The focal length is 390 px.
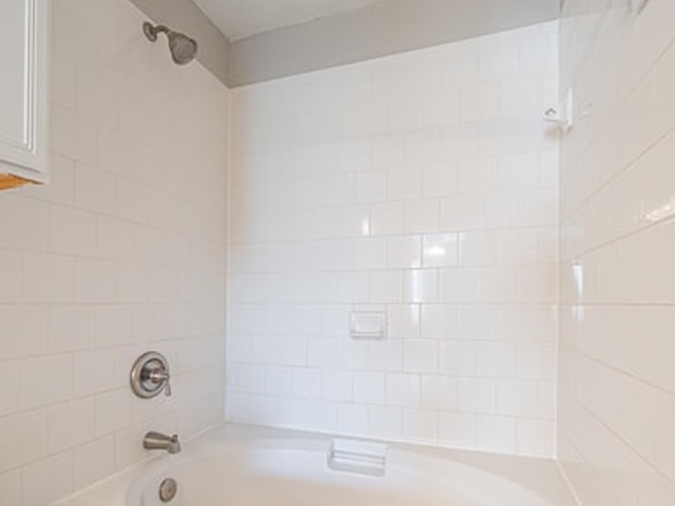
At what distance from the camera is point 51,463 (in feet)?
3.31

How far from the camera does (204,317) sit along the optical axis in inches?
66.6

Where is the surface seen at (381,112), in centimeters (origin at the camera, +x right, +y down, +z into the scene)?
(19, -57, 171)

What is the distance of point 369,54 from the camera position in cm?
175

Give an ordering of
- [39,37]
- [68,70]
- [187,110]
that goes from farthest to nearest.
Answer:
[187,110], [68,70], [39,37]

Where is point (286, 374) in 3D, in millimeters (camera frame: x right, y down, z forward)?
(-234, 566, 1727)

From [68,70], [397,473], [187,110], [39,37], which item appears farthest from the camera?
[187,110]

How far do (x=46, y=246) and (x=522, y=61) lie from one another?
1.70 metres

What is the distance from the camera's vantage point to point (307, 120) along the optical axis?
1.82 metres

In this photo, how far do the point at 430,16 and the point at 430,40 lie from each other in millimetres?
97

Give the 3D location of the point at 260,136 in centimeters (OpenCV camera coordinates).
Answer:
(-36, -53, 189)

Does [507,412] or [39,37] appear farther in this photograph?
[507,412]

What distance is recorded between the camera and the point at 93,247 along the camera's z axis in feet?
3.92

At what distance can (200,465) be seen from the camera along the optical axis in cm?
141

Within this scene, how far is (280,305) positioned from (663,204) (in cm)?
140

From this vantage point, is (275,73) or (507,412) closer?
(507,412)

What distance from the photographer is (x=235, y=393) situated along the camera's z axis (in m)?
1.79

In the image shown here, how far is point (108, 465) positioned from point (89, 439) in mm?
123

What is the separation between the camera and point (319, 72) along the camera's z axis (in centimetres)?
182

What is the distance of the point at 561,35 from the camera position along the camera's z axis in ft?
4.83

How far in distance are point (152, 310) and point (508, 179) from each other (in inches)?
55.5

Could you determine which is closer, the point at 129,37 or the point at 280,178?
the point at 129,37

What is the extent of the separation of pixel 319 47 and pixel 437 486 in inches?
72.8
